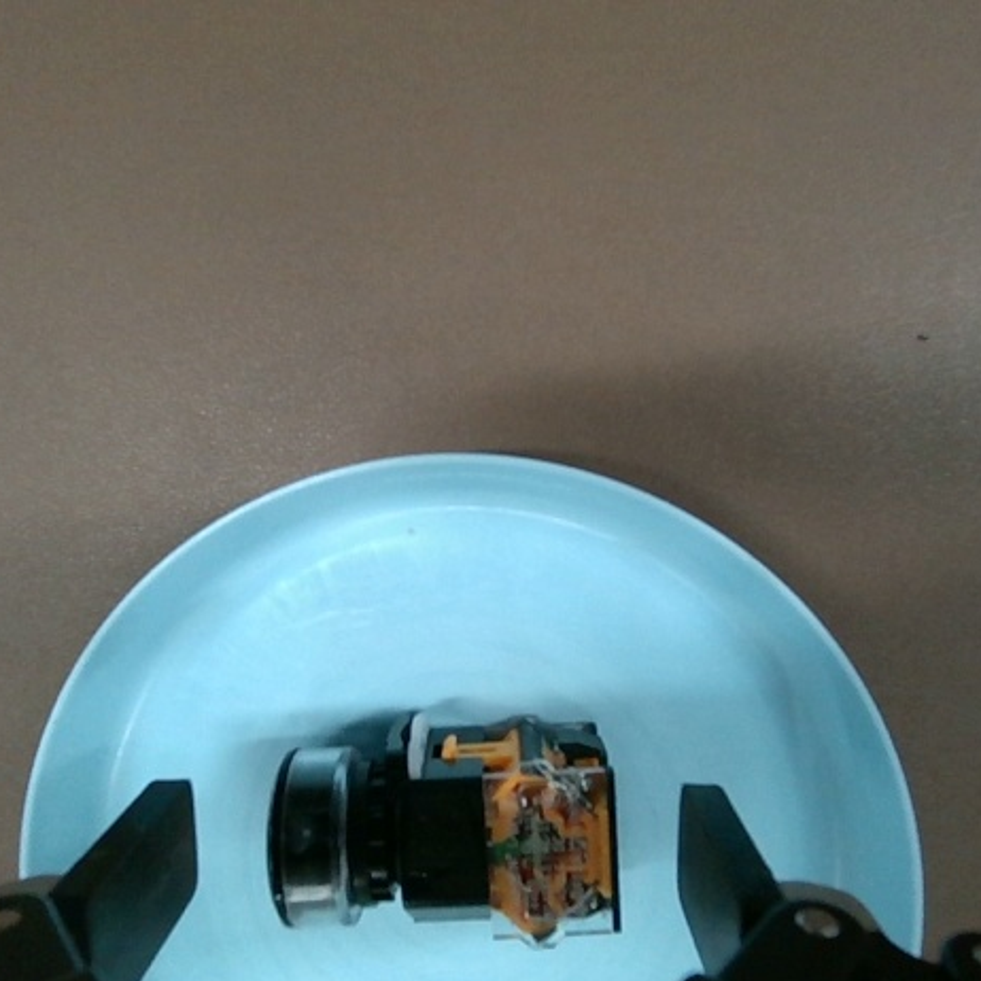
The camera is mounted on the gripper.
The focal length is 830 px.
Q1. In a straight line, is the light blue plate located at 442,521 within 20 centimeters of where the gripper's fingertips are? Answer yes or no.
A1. Yes.

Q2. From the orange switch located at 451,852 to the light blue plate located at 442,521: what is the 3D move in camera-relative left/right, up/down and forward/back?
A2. 0.2 centimeters left; 6.2 centimeters up; 1.5 centimeters forward.

